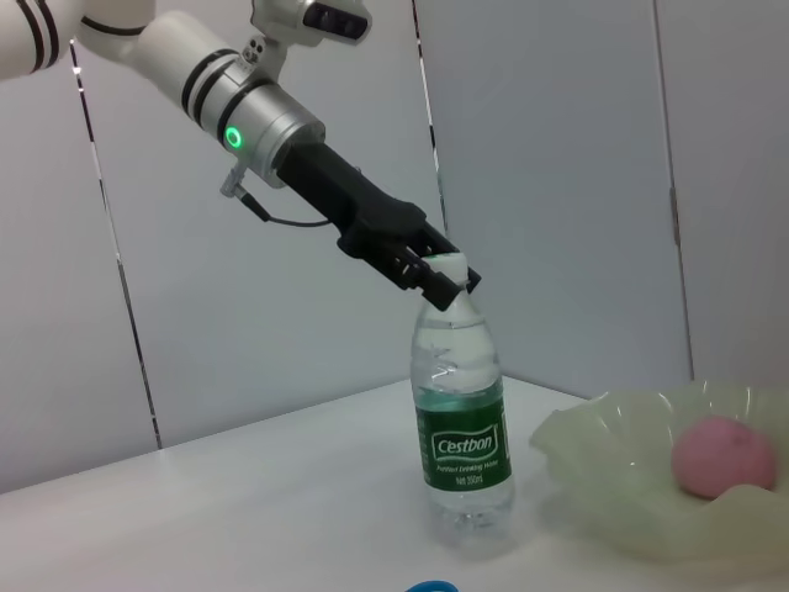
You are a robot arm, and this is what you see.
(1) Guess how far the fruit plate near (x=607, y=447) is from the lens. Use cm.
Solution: 58.0 cm
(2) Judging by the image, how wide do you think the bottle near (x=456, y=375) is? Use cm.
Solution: 5.8 cm
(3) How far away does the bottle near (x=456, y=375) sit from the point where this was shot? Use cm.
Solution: 48.0 cm
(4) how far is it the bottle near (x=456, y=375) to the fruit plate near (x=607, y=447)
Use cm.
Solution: 17.2 cm
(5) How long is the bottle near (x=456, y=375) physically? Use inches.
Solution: 6.1 in
